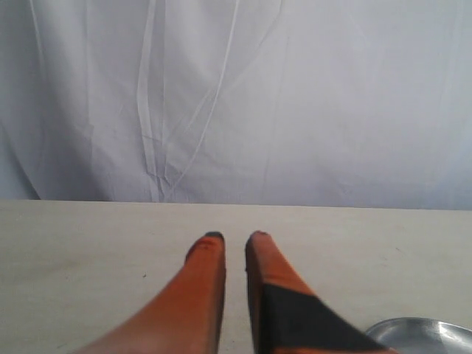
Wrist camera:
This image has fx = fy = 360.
Along the approach direction, how far must the gripper still advance to reach the plate at <423, 332>?
Approx. 17.0 centimetres
Estimate the sideways and vertical offset of the plate at <423, 332> from the gripper's line of sight.
Right by 17.9 centimetres / down by 20.6 centimetres
